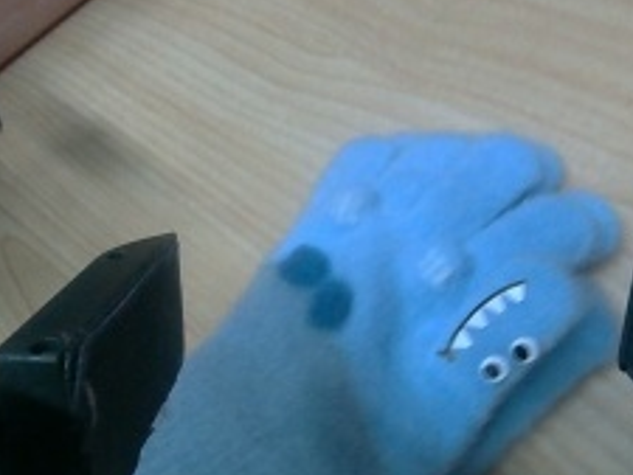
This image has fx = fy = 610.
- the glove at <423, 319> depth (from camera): 14.8 cm
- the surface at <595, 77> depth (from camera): 18.8 cm
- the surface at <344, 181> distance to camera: 18.0 cm
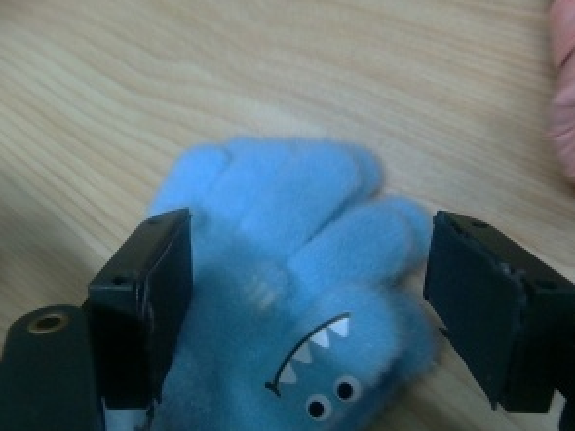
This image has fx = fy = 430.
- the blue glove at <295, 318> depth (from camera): 10.7 cm
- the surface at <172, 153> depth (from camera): 15.4 cm
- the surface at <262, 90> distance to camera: 15.8 cm
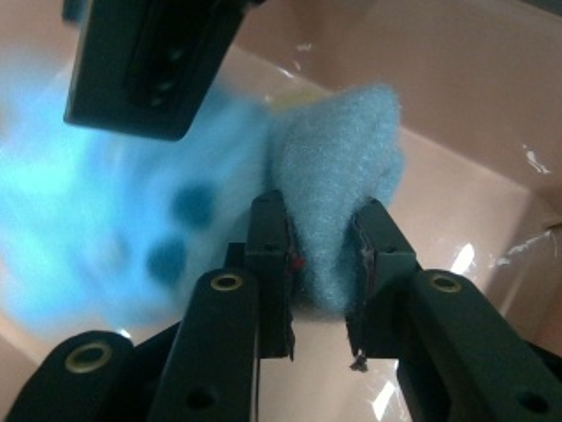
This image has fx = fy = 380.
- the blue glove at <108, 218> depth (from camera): 17.3 cm
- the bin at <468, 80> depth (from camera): 13.4 cm
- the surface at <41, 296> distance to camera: 17.1 cm
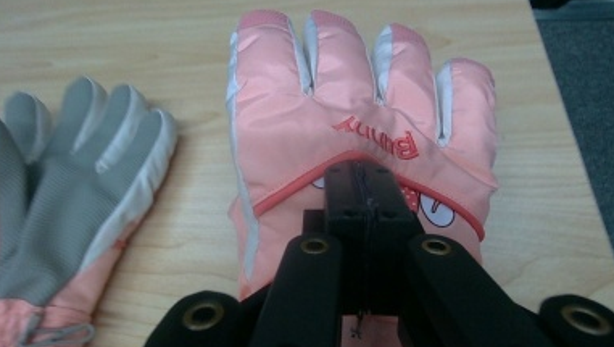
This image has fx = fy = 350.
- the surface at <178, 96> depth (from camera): 26.5 cm
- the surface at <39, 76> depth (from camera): 30.2 cm
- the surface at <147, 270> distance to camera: 20.1 cm
